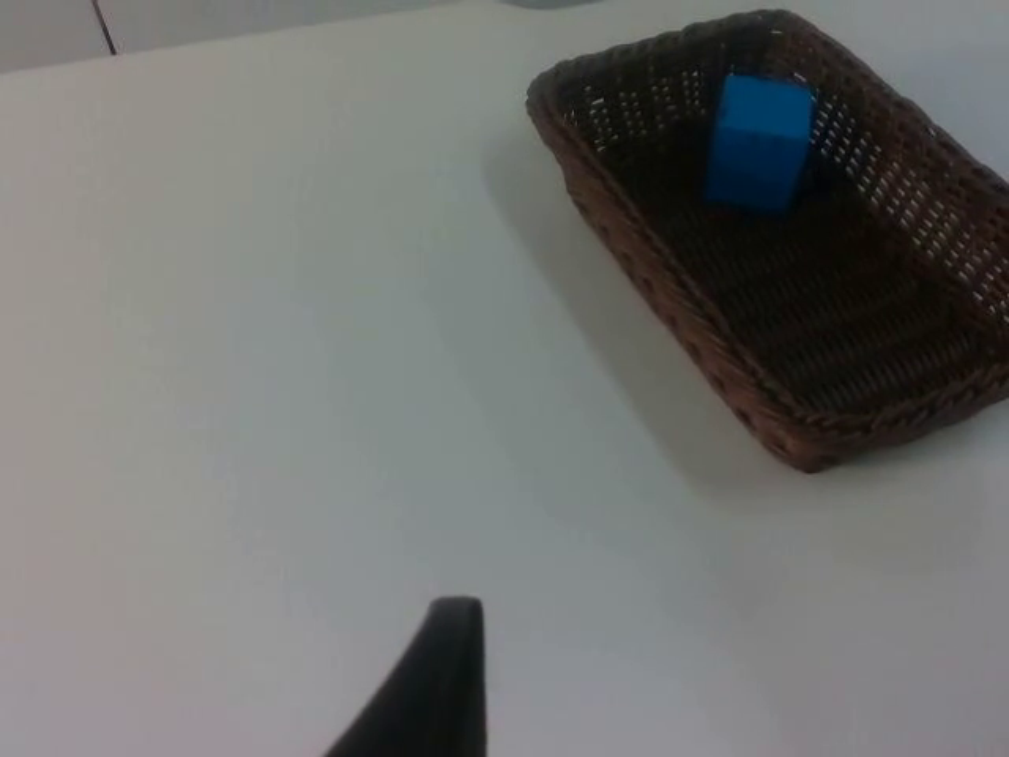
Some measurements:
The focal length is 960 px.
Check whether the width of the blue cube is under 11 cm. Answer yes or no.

yes

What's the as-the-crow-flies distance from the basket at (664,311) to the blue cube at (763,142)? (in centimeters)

approx. 10.8 cm

